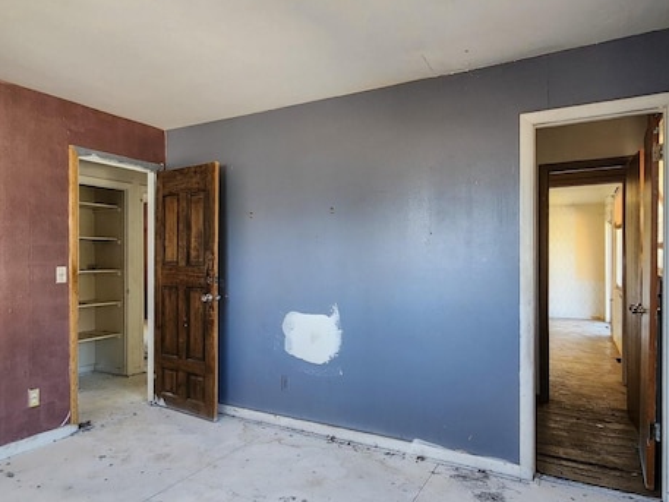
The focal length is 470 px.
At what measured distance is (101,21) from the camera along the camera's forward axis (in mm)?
2263

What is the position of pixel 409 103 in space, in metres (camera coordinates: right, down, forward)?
(0.48, -0.97, 3.18)

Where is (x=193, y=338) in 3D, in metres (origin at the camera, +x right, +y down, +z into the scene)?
(-1.17, 0.73, 3.79)

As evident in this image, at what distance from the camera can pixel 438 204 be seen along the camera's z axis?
308cm

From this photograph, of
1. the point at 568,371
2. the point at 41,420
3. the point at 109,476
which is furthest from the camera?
the point at 568,371

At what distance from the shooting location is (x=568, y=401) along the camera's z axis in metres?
4.38

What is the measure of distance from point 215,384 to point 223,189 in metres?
1.60

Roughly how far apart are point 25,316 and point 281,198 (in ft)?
6.52

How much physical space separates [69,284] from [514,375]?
10.2ft

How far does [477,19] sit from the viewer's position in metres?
2.39

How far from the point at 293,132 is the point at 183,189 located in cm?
106

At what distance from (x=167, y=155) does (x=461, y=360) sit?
3.05 m

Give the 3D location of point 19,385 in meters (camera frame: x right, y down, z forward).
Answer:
(-2.13, 0.91, 3.01)

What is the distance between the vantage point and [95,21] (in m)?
2.26

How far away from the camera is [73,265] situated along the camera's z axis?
337 cm

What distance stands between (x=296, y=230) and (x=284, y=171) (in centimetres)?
47

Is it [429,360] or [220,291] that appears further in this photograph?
[220,291]

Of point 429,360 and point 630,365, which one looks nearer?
point 429,360

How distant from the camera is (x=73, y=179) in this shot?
133 inches

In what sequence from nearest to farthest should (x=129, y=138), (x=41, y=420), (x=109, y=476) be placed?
(x=109, y=476), (x=41, y=420), (x=129, y=138)

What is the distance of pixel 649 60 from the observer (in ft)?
8.51

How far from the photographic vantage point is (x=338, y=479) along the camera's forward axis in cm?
272
